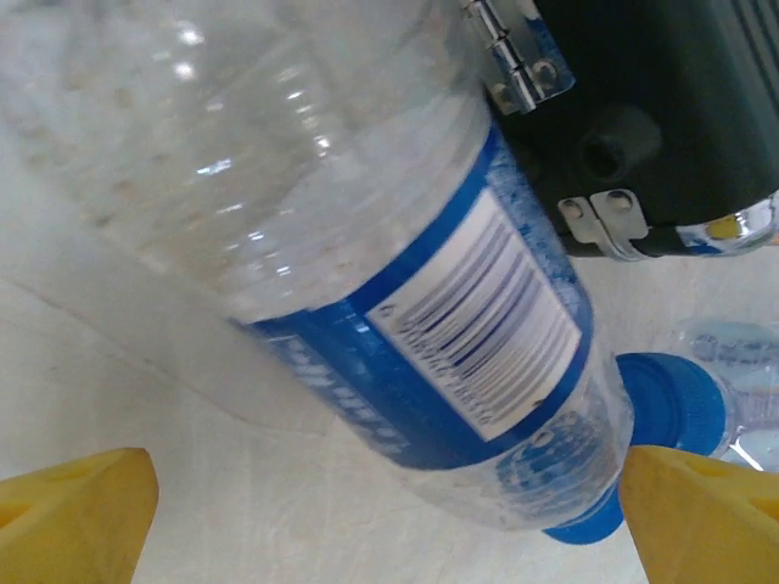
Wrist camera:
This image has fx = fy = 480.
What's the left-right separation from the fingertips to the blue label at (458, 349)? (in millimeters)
Right by 11 mm
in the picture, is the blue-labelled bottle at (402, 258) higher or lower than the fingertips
Higher
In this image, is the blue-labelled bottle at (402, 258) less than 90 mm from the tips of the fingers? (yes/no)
Yes
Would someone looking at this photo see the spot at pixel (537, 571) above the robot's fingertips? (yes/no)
No
